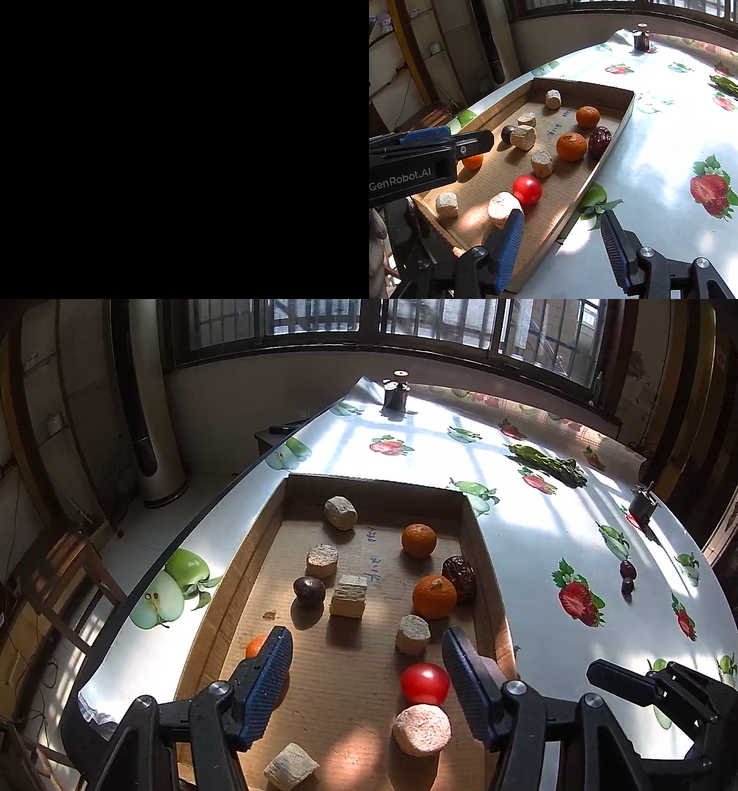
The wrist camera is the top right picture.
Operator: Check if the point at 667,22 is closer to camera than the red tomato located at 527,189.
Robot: nope
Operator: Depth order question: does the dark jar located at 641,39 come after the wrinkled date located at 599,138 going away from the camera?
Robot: yep
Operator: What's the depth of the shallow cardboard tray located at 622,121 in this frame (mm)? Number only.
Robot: 228
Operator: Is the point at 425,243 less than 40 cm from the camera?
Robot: yep
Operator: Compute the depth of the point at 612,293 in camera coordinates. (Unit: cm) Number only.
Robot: 12.1
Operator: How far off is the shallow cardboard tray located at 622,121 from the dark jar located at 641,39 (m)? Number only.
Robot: 0.513
